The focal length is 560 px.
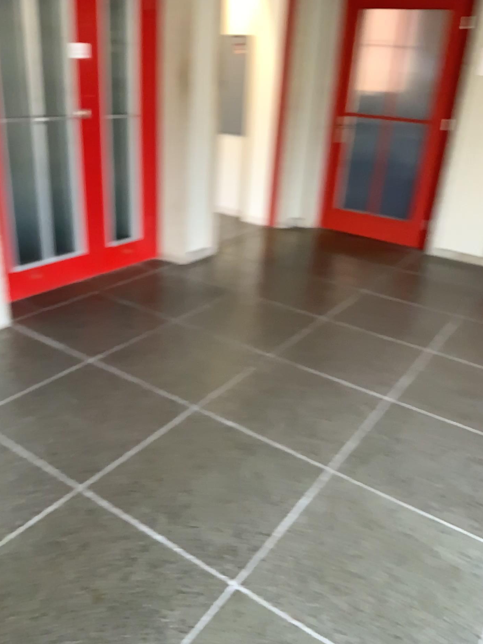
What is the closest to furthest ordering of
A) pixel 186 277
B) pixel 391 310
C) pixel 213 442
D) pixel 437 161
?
pixel 213 442 → pixel 391 310 → pixel 186 277 → pixel 437 161

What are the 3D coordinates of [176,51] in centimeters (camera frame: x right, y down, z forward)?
(-45, -187, 386)

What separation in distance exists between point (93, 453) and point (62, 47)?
2421 mm

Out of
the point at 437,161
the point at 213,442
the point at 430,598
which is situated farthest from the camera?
the point at 437,161

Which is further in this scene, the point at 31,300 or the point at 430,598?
the point at 31,300

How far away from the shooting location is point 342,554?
1846 mm

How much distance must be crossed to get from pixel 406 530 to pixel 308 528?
1.15 ft

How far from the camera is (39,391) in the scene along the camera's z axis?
259 cm

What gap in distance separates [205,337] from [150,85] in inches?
78.8

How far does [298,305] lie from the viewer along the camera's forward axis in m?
3.77

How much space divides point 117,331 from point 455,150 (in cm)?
334

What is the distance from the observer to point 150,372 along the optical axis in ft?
9.22

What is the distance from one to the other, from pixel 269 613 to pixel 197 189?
3.30 m

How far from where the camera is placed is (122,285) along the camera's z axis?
3892mm

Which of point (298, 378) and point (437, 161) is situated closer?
point (298, 378)

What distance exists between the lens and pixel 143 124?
13.7ft

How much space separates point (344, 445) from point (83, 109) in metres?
2.61

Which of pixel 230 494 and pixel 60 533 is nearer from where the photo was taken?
pixel 60 533

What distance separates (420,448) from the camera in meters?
2.40

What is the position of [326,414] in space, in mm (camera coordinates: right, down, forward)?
(397, 431, 2593)

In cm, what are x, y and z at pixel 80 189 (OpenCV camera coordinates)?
(-106, -87, 366)

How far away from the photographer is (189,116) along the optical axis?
160 inches

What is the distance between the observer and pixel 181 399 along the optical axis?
2613mm
